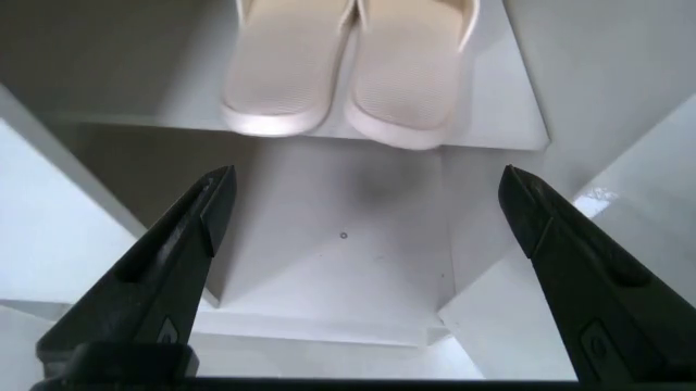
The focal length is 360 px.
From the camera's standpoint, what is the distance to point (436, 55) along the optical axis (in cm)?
22.7

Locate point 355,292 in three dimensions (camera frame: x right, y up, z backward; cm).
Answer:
(0.8, -9.9, -36.0)

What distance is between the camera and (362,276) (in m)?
0.372

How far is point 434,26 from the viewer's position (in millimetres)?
233

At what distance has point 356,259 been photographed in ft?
1.245

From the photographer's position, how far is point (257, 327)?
13.63 inches

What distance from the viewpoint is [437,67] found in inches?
8.92

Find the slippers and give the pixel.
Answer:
[400,82]

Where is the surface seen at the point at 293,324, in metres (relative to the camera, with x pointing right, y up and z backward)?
(-0.053, -0.127, -0.346)

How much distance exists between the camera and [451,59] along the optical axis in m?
0.226

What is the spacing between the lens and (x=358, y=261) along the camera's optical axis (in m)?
0.379
